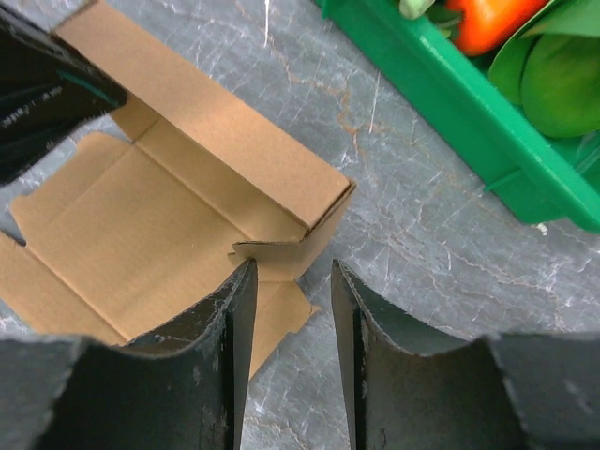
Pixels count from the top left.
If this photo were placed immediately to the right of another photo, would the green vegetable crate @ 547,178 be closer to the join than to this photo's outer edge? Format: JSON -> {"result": "no"}
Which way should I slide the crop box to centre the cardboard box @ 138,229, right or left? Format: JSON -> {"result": "left"}
